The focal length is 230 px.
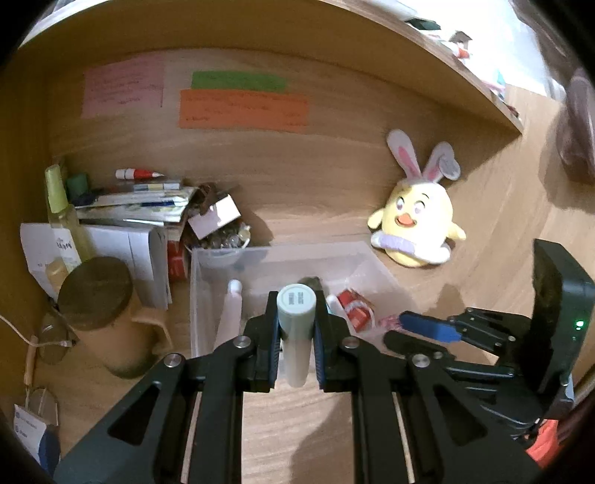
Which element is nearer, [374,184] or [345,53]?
[345,53]

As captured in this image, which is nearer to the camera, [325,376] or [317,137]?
[325,376]

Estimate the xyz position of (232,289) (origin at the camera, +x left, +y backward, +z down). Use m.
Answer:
(0.088, -0.297, 0.066)

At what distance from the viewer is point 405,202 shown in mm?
401

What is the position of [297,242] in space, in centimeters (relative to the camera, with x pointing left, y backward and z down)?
(0.0, -47.6, 0.3)

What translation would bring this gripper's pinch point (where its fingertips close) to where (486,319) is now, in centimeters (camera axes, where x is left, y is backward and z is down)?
(-16.8, -1.1, 3.6)

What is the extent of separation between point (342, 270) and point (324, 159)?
0.200 meters

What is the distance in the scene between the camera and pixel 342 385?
0.217ft

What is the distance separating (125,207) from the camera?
0.219 meters

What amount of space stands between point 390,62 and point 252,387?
1.201 ft

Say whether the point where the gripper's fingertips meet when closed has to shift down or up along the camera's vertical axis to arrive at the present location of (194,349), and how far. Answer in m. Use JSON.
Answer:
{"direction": "down", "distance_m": 0.057}

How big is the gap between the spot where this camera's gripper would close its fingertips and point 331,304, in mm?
167

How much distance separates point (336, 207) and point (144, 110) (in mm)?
401

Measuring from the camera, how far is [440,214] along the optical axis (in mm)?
366

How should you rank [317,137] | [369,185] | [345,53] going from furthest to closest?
1. [369,185]
2. [317,137]
3. [345,53]

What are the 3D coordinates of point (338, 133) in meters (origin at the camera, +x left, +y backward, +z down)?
(-0.074, -0.373, -0.191)

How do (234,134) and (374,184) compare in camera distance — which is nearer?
(234,134)

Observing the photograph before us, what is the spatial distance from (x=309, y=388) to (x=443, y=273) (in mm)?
401

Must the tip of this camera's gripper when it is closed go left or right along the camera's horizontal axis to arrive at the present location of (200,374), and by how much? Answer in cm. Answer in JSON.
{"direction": "left", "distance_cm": 3.5}

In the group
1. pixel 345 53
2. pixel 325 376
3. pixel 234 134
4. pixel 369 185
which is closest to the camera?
pixel 325 376

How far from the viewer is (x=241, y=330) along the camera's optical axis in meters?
0.269

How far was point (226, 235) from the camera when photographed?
338 mm

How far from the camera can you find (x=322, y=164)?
39.9 centimetres

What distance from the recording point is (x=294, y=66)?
281 millimetres

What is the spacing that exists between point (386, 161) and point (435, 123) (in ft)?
0.556

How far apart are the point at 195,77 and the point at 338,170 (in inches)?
11.93

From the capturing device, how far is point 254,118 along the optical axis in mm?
315
